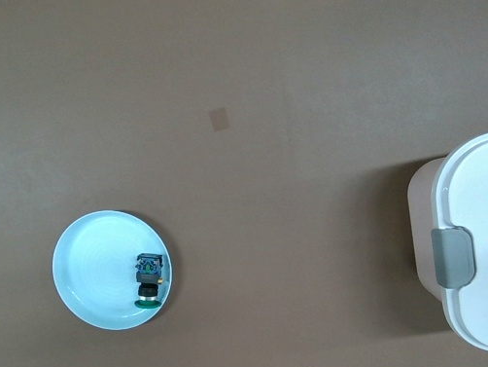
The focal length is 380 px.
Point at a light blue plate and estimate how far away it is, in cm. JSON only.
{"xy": [97, 248], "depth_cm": 58.0}
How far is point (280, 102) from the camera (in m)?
0.528
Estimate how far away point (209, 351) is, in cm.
59.4
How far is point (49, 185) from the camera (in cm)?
57.4
